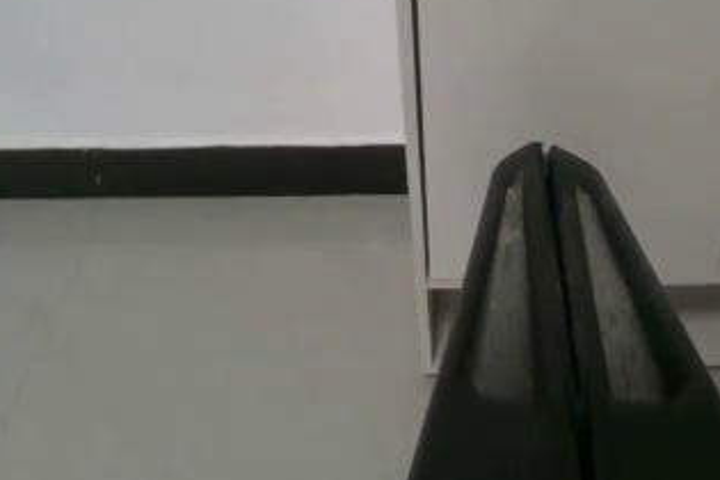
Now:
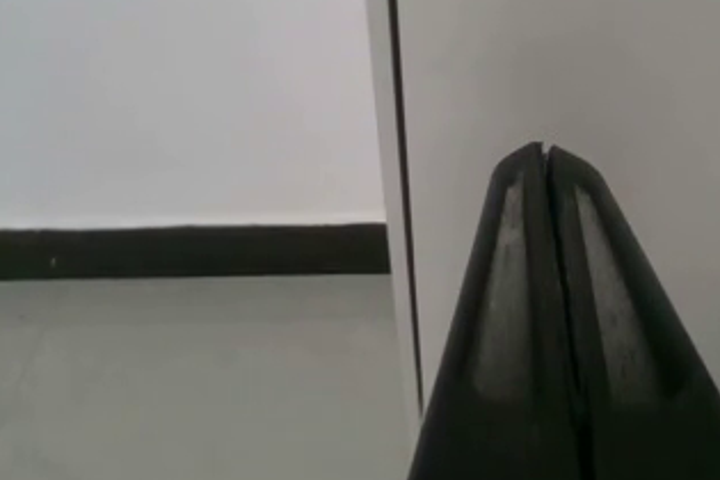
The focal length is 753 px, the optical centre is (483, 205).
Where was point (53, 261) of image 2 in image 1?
[99, 179]
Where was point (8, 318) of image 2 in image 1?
[59, 229]
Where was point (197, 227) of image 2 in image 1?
[229, 147]
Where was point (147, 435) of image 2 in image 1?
[188, 321]
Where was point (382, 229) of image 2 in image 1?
[394, 150]
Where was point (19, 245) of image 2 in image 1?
[70, 163]
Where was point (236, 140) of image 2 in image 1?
[266, 64]
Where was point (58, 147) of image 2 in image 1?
[109, 69]
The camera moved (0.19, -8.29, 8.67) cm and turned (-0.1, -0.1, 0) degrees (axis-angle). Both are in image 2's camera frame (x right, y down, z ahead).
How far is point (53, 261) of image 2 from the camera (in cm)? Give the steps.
Match in image 1: (99, 179)
Lens distortion: small
Without the rotation = (99, 179) rotated by (0.1, 0.1, 0) degrees = (101, 178)
Disparity in y = 178 − 261 = -83 px
Pixels from centre = 178 − 205 = -27 px
Depth = (focal length × move down − pixels from centre × move ahead) / disparity = (753 × (-8.29) − (-27) × 8.67) / (-83) = (-6242.37 − (-234.09)) / (-83) = -6008.28 / (-83) = 72.4 cm
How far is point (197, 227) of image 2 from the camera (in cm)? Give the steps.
Match in image 1: (229, 147)
Lens distortion: small
Without the rotation = (229, 147) rotated by (0.1, 0.1, 0) degrees = (230, 146)
Disparity in y = 146 − 227 = -81 px
Pixels from centre = 146 − 205 = -59 px
Depth = (focal length × move down − pixels from centre × move ahead) / disparity = (753 × (-8.29) − (-59) × 8.67) / (-81) = (-6242.37 − (-511.53)) / (-81) = -5730.84 / (-81) = 70.8 cm
